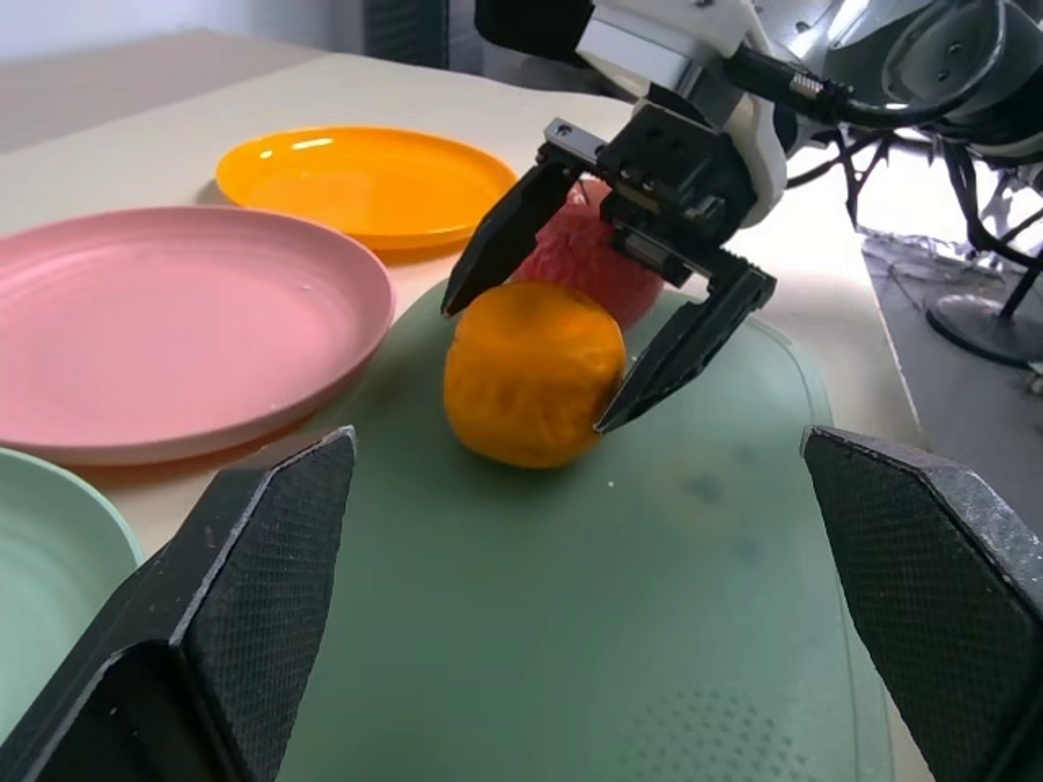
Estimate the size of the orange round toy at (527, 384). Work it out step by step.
Physical span: about 6.9 cm
Opposite edges: (502, 461), (561, 285)
Span in the image = sqrt((561 - 502)^2 + (461 - 285)^2) = 186 px
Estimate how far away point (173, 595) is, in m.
0.06
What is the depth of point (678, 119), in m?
0.21
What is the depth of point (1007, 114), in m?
0.28
